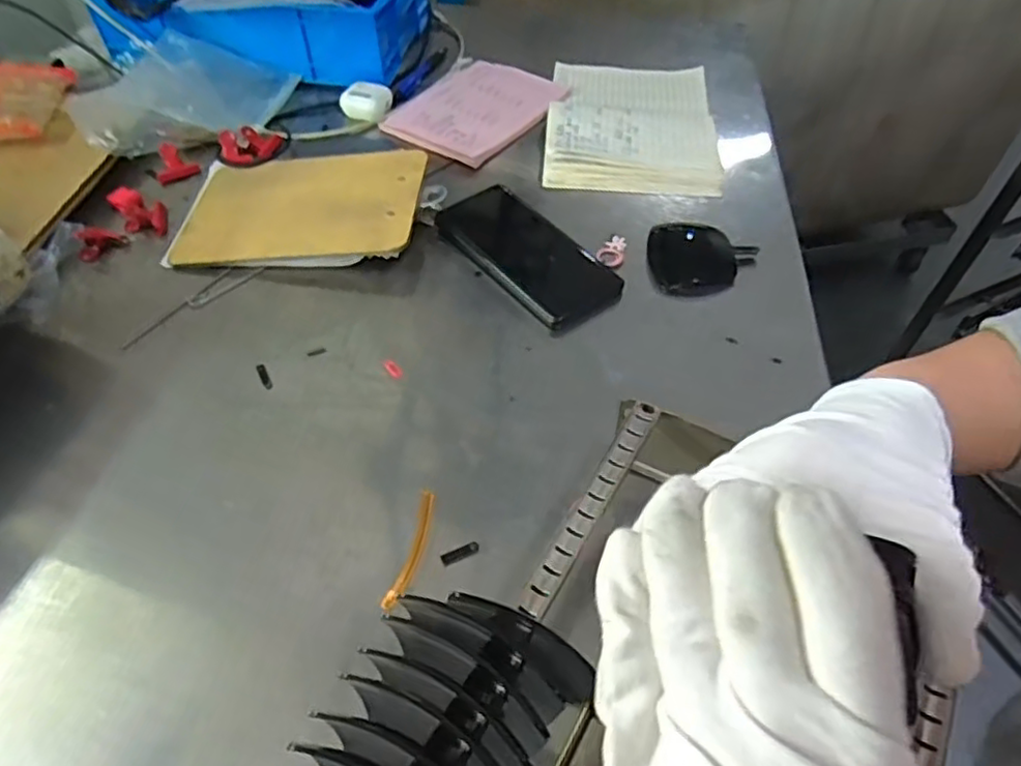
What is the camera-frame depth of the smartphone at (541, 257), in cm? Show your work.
Opposite edges: (463, 198), (599, 313)
True size across the line of sight ≈ 15.2 cm
Size in the image = √((599 - 463)² + (313 - 198)²) = 178 px
Focal length ≈ 670 px
Depth = focal length × true size / size in the image = 670 × 15.2 / 178 = 57.2 cm
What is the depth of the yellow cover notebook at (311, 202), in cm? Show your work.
Opposite edges: (184, 218), (418, 202)
True size across the line of sight ≈ 20.8 cm
Size in the image = √((418 - 184)² + (218 - 202)²) = 235 px
Depth = focal length × true size / size in the image = 670 × 20.8 / 235 = 59.3 cm
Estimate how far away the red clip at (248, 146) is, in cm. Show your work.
Opposite edges: (217, 142), (288, 142)
True size across the line of sight ≈ 7.0 cm
Size in the image = 288 - 217 = 71 px
Depth = focal length × true size / size in the image = 670 × 7.0 / 71 = 66.1 cm
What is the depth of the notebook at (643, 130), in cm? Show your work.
Opposite edges: (545, 130), (715, 130)
True size across the line of sight ≈ 17.9 cm
Size in the image = 715 - 545 = 170 px
Depth = focal length × true size / size in the image = 670 × 17.9 / 170 = 70.5 cm
